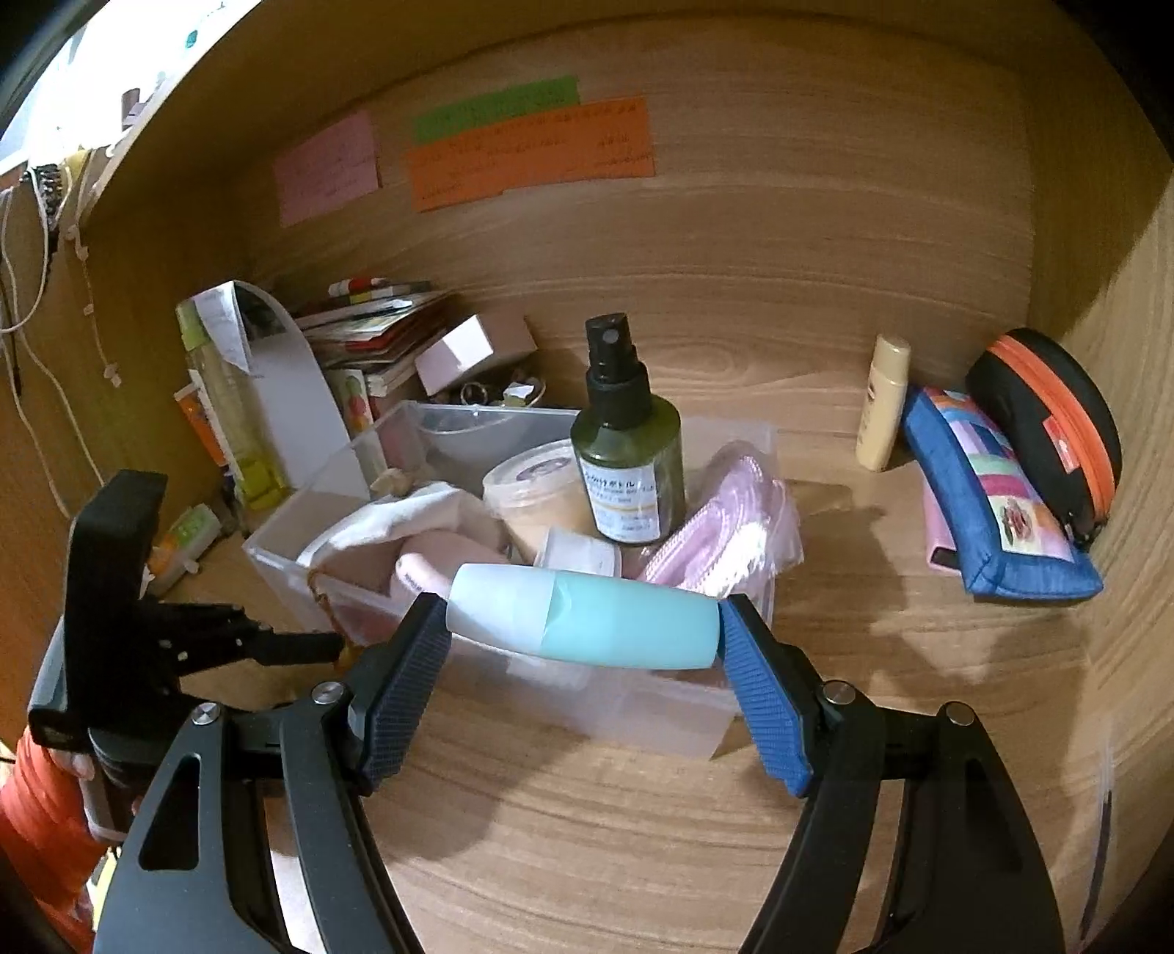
> Which side border of the image, right or left, has less space between it and the cream bottle at (885, 404)?
right
> With the camera turning leftward, would whatever is at the centre of the current view leave the shot later or earlier than the cream bottle at (885, 404)?
later
> For someone standing in front of the camera and facing it, is the white file stand at (294, 397) to their left or right?
right
